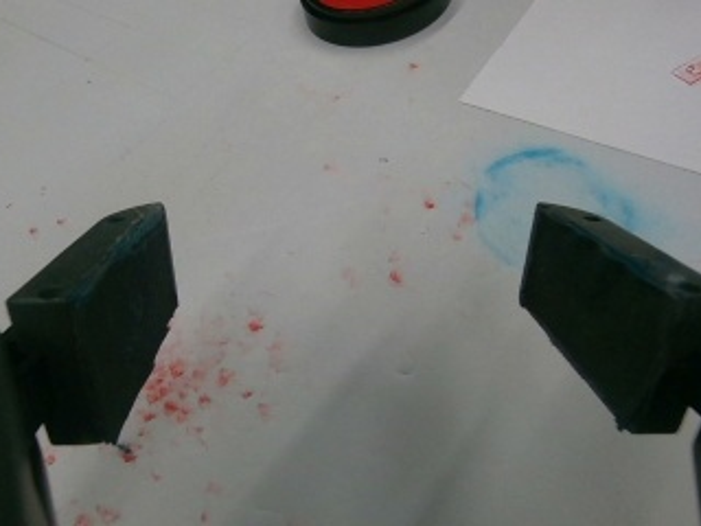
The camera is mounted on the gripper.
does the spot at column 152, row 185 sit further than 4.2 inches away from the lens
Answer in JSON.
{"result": true}
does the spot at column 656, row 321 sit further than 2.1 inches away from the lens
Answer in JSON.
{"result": true}
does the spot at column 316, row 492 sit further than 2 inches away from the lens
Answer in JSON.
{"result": true}
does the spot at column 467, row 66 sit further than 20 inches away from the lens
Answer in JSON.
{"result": false}
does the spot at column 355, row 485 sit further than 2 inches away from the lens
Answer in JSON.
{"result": true}
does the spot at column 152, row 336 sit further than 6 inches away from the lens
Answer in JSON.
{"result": false}
